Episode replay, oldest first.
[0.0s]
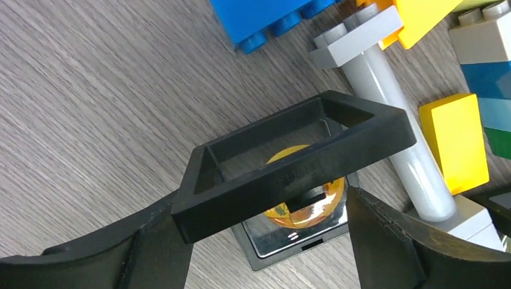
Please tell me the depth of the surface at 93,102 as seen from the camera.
It's 15.4cm away.
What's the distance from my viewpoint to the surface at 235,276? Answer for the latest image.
Around 17.6cm.
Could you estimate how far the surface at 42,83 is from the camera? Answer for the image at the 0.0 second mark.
About 15.1cm from the camera.
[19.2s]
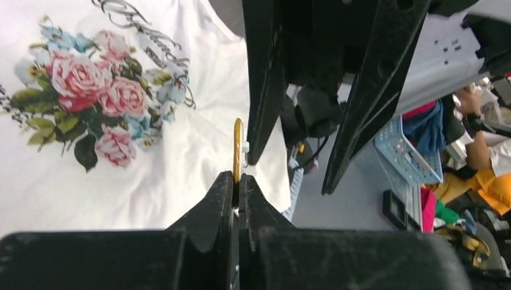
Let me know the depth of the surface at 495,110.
It's 130.9cm away.
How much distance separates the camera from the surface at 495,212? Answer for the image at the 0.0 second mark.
15.3cm from the camera.
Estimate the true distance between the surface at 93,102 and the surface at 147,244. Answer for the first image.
Roughly 8.9cm in a straight line.
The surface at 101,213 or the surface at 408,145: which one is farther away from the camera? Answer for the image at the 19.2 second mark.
The surface at 408,145, by depth.
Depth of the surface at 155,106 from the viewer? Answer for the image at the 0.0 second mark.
15.6cm.
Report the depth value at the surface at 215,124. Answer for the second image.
Roughly 51.3cm from the viewpoint.
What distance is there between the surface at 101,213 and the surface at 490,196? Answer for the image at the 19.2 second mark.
Close to 176.2cm.
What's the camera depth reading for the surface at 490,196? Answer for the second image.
The depth is 154.5cm.
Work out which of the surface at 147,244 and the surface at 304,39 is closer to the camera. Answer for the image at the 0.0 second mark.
The surface at 147,244, I think.
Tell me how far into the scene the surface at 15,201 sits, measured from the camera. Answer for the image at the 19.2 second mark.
It's about 29.5cm away.
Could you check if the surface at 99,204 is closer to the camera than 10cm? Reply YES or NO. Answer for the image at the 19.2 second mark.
NO.
